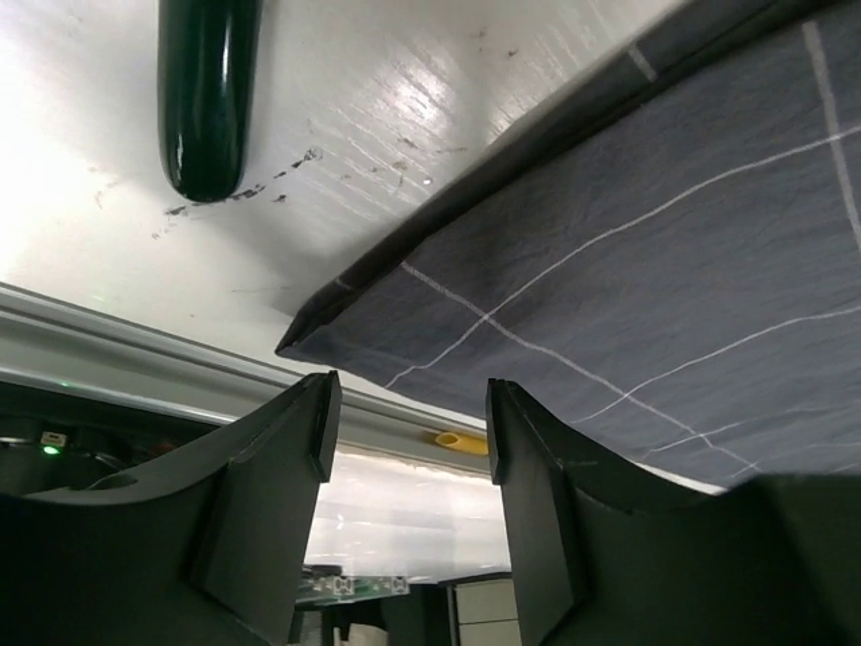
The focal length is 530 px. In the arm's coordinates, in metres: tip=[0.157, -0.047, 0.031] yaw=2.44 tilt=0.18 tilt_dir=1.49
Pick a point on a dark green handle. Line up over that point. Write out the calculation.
Dark green handle: pixel (207, 37)
Where the gripper would land: (405, 342)
Error right in the picture: about -0.026 m
Error up in the picture: about 0.092 m
Picture right, in the arm's axes = (cos(yaw), sin(yaw)) = (cos(2.44), sin(2.44)) = (-0.764, 0.645)
Picture up, in the arm's axes = (-sin(yaw), cos(yaw)) = (-0.645, -0.764)
Move = error right * picture right + error up * picture up = -0.026 * (-0.764, 0.645) + 0.092 * (-0.645, -0.764) = (-0.039, -0.087) m
Goal = tip + move = (0.157, -0.047) + (-0.039, -0.087) = (0.118, -0.134) m
Distance to move = sqrt((-0.039)^2 + (-0.087)^2) = 0.095 m
Lined up before the move (within 0.02 m)? 0.095 >= 0.02, so no
